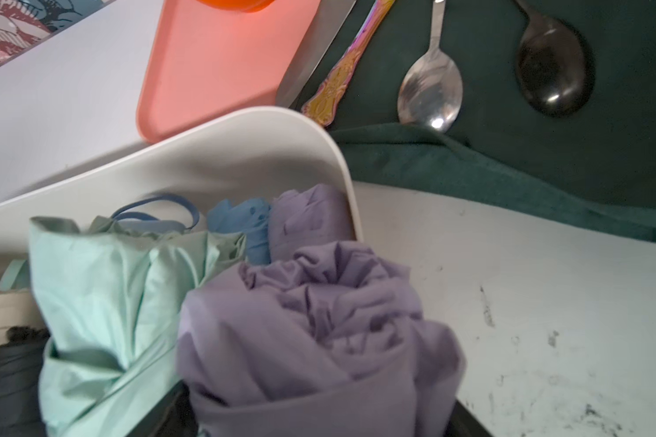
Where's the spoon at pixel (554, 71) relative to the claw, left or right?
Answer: right
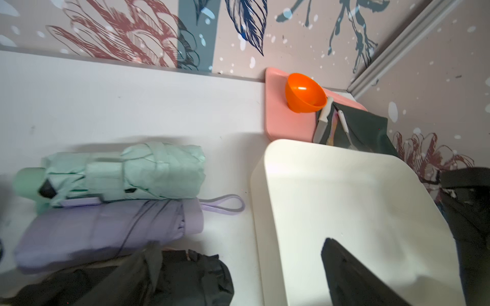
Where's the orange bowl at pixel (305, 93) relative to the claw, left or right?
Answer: right
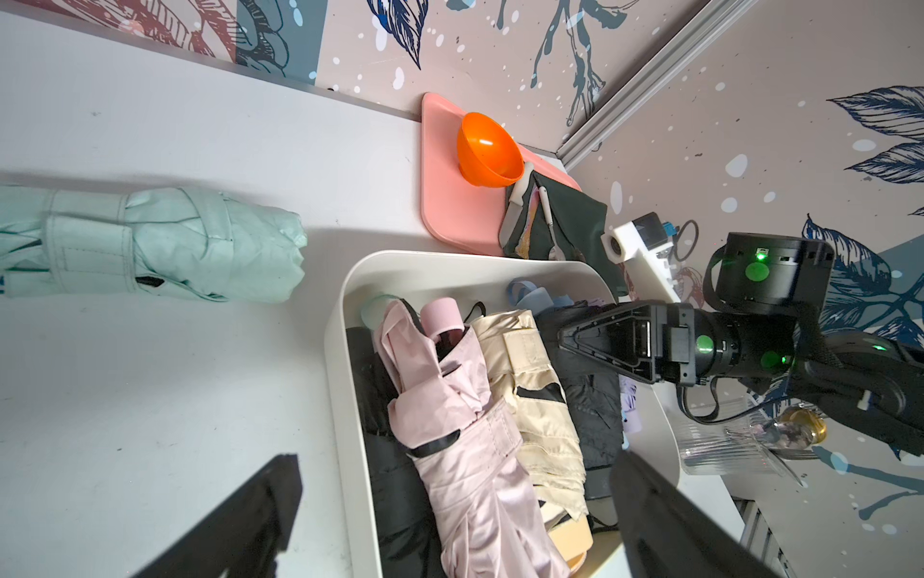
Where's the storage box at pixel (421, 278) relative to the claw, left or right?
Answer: left
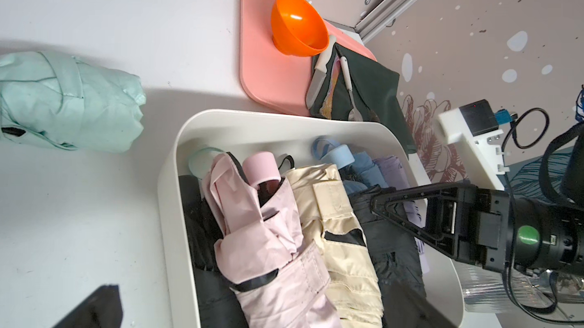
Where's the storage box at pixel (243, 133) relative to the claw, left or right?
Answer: left
